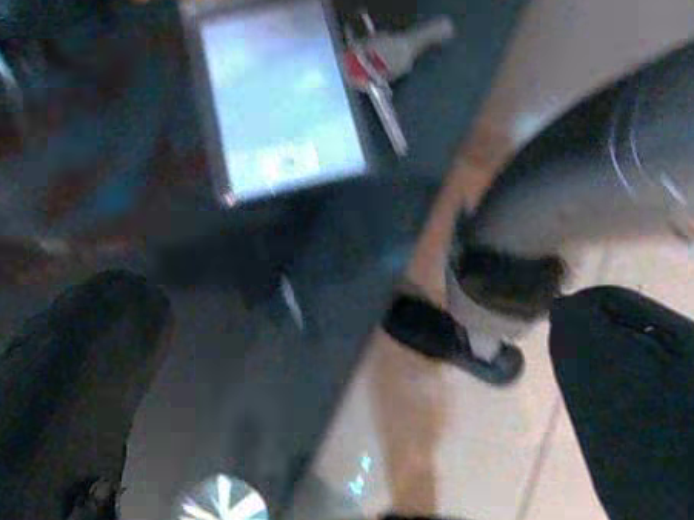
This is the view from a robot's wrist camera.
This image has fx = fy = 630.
<question>What's the camera's distance to point (290, 150)? No need to be exact. Answer in a sentence.</question>
<answer>Relative to the camera, point (290, 150) sits at a depth of 246 millimetres.</answer>
<question>Going by depth from the camera, is point (571, 193) the nearer one relative to point (322, 370)? Write 1 for yes and 0 for no.</question>
<answer>0</answer>
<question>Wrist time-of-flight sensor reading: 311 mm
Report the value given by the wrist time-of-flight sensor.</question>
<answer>311 mm</answer>
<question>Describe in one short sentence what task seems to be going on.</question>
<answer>The gripper seems to be moving over a dark surface with small items on it, but the exact task isn't clear.</answer>
<question>How far is the spot located at (271, 82) from where the picture was taken? No need to be exact. Answer in a sentence.</question>
<answer>The camera is separated from the spot located at (271, 82) by 252 millimetres.</answer>
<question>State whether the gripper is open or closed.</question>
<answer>Open</answer>
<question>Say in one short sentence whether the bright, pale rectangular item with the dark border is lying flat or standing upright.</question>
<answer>It appears to be lying flat on the dark surface.</answer>
